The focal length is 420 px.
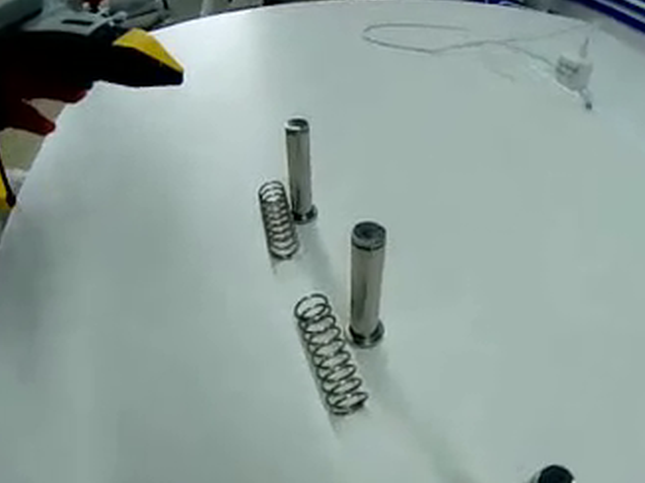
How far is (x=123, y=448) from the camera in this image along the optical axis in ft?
0.460

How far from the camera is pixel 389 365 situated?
162 millimetres

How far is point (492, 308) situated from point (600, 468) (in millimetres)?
89

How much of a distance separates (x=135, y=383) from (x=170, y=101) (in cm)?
30.9

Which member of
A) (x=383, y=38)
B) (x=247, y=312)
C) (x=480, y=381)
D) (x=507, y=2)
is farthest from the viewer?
(x=507, y=2)

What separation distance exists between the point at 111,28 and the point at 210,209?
130 millimetres

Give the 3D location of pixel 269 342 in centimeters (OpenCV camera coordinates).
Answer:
(-2.3, 4.2, 17.4)

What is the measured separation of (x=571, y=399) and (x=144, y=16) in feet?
10.867

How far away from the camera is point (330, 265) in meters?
0.206

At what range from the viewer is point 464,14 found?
2.267 ft

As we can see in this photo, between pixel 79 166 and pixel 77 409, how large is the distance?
231mm

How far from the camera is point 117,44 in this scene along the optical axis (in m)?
0.181

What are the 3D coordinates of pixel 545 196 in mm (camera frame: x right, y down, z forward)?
(144, -35, 247)

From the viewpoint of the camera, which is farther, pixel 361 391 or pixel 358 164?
pixel 358 164

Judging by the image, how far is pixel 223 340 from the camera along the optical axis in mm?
177

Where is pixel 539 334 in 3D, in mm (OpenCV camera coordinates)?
(99, 40, 169)

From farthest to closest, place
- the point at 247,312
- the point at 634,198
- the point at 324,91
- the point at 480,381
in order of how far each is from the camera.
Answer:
the point at 324,91 > the point at 634,198 > the point at 247,312 > the point at 480,381

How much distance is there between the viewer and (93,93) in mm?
455

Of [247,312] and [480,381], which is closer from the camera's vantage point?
[480,381]

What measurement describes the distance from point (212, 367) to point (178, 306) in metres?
0.041

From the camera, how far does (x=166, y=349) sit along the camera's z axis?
0.174m

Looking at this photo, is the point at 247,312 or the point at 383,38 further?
the point at 383,38

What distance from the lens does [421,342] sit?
17.0 centimetres
